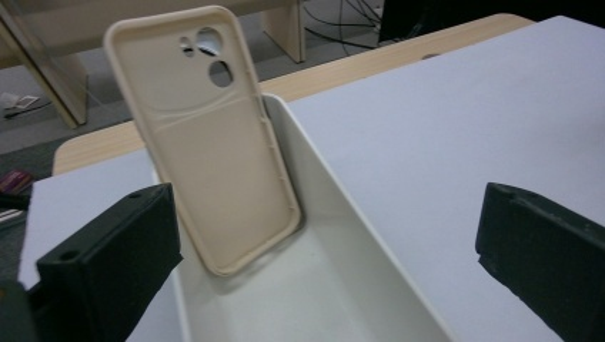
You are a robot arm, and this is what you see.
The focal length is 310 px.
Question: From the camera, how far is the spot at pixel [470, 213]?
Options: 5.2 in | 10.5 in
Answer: 10.5 in

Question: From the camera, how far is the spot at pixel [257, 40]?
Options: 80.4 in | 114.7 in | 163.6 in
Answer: 80.4 in

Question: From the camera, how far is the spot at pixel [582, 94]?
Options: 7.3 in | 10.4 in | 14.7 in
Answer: 14.7 in

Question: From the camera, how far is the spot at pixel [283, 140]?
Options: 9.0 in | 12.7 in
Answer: 9.0 in

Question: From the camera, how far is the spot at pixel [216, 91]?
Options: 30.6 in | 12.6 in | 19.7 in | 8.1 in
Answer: 8.1 in

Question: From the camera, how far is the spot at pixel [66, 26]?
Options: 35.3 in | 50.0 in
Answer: 50.0 in

